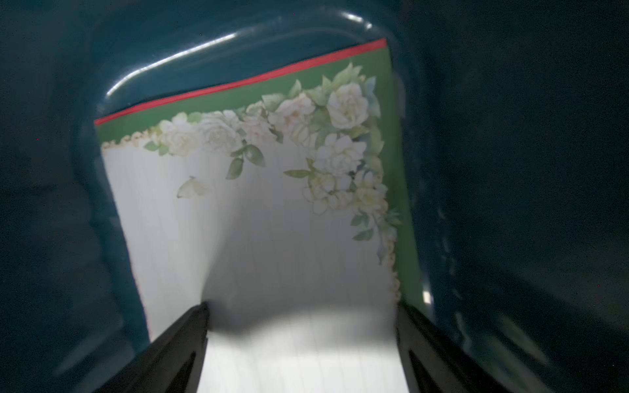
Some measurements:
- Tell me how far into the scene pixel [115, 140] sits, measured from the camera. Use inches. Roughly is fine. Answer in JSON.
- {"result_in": 4}
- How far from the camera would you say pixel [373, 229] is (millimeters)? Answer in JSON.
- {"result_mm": 88}
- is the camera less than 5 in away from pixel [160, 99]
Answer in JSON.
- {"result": true}
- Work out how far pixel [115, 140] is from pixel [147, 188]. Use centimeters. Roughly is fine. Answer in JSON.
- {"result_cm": 2}
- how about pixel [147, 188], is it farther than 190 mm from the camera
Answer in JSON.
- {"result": false}
